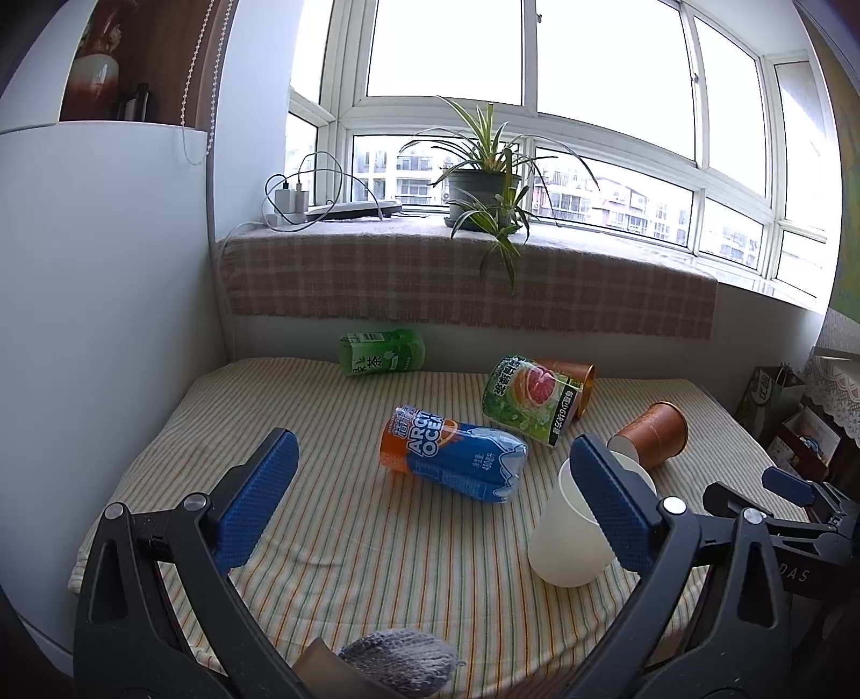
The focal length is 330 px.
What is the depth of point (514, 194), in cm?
43.0
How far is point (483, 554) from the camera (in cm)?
22.3
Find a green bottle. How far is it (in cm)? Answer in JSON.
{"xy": [395, 350], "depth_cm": 46.2}
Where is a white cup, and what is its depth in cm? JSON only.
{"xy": [568, 547], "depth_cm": 17.2}
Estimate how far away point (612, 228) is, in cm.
117.6
